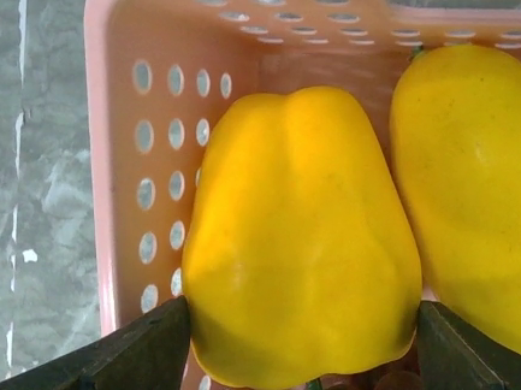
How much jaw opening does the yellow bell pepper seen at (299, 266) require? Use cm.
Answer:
Around 6.3 cm across.
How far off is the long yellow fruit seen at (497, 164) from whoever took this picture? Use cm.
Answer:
About 13.0 cm from the camera.
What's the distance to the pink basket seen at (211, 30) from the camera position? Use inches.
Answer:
It's 5.9 in away.
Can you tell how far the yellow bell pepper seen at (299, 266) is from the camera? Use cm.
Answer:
Its depth is about 13.7 cm.
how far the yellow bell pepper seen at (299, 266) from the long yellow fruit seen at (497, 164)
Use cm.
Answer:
Roughly 5.7 cm.
